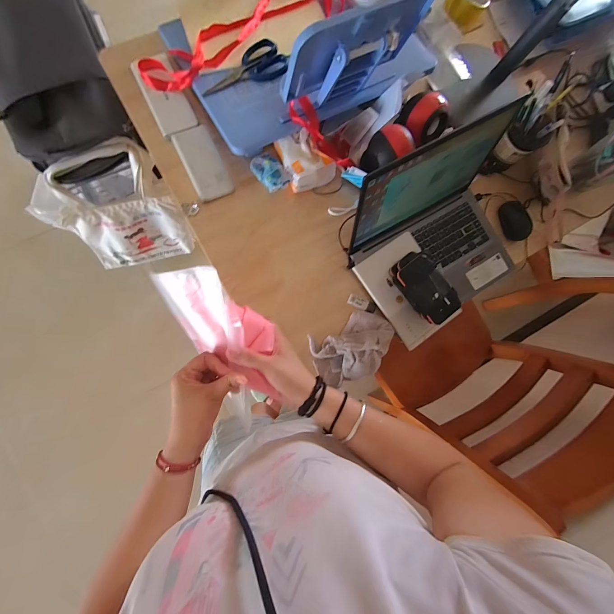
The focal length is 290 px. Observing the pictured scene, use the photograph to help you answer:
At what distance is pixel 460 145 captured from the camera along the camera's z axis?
1.578 ft

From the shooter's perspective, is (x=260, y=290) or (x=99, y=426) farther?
(x=99, y=426)

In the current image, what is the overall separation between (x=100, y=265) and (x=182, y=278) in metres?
1.001

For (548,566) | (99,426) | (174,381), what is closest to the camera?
(548,566)

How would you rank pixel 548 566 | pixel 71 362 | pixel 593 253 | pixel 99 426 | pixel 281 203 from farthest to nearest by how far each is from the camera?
pixel 99 426 → pixel 71 362 → pixel 593 253 → pixel 281 203 → pixel 548 566

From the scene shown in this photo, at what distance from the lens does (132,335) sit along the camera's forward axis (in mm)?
1265

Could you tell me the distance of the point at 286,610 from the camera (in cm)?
17.5

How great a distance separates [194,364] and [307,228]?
0.378 m

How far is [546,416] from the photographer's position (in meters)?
0.723

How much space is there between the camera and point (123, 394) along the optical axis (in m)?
1.321

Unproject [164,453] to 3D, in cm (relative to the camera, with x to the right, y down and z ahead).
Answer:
(-16.5, 16.9, 33.0)

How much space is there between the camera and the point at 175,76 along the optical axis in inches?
22.40

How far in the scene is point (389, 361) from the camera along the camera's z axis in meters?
1.301

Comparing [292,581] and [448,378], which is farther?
[448,378]

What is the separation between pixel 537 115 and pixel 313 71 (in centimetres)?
47.3

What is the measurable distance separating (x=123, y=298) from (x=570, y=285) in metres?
1.760

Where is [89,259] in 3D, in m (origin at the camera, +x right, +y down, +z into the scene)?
(-0.812, -0.178, 1.069)

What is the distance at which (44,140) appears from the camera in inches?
25.16

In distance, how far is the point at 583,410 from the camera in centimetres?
67.6

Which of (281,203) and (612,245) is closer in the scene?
(281,203)

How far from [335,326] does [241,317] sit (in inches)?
10.62

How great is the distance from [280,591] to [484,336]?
1049 millimetres

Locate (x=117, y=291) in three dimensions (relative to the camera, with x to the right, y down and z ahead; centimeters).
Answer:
(-77.2, -6.2, 116.4)
